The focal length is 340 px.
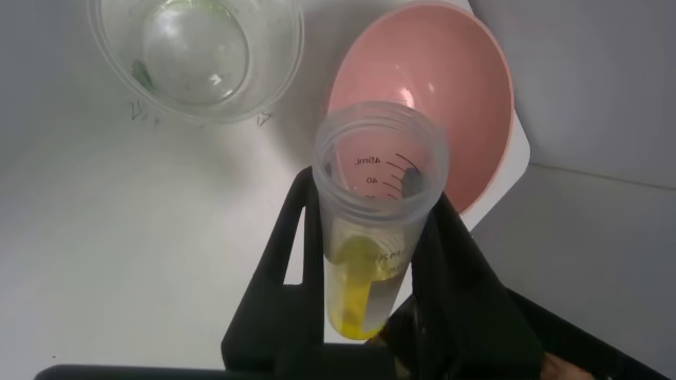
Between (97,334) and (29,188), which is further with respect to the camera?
(97,334)

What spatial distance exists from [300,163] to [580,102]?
0.248m

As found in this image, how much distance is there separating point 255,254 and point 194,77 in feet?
0.458

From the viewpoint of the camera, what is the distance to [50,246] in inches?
8.59

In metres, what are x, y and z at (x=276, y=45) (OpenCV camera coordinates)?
(-0.043, -0.106, 0.245)

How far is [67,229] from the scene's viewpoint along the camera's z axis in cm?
22.0

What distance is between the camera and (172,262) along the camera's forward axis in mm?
252

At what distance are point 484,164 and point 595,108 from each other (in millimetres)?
115

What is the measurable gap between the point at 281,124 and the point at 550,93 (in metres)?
0.246

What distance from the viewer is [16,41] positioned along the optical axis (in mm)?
189

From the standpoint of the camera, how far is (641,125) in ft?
0.881

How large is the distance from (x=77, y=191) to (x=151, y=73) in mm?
89

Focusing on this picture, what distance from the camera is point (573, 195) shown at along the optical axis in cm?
38.8

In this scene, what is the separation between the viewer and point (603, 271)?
448 millimetres

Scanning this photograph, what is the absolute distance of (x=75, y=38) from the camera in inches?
7.84

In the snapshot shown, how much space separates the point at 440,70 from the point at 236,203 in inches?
7.44

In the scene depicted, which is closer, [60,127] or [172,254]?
[60,127]

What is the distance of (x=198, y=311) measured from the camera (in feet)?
0.884

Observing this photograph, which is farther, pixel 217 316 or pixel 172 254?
pixel 217 316

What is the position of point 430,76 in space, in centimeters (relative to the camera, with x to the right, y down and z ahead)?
(7.6, -9.4, 27.4)

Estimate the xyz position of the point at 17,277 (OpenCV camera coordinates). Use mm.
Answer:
(-202, 53, 215)
